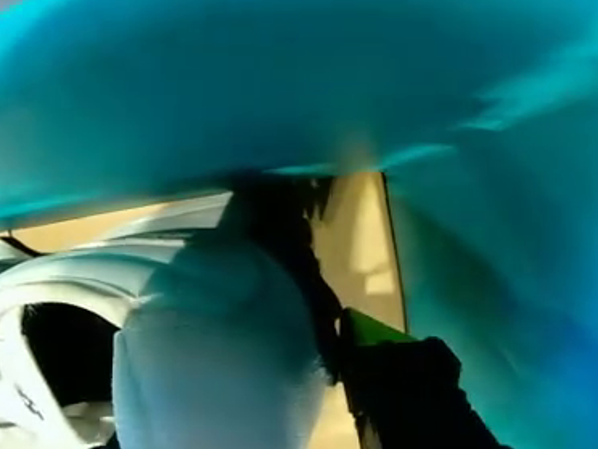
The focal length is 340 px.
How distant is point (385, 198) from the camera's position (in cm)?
15.1

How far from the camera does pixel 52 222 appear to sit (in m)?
0.15

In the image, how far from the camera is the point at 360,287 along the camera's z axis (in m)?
0.15

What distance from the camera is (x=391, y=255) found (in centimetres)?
15.3

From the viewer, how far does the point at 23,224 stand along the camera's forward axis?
0.459ft

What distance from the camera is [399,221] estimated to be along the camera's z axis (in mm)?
145

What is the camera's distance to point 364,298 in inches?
6.10

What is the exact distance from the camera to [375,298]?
0.509 feet

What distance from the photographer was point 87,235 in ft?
0.49
